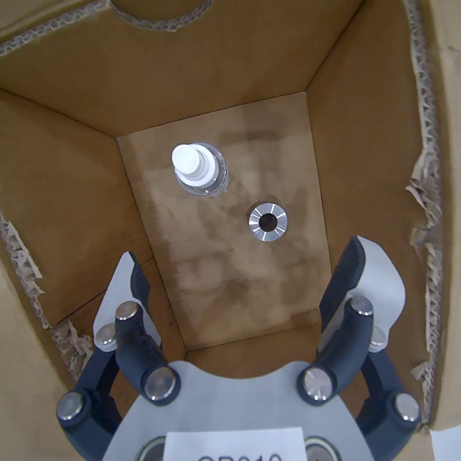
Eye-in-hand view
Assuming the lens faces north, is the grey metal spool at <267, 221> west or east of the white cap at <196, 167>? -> east
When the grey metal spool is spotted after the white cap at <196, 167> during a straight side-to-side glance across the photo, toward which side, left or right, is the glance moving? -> right
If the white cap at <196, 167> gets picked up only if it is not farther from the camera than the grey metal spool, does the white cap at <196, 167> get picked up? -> yes
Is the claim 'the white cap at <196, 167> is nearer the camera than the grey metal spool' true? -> yes
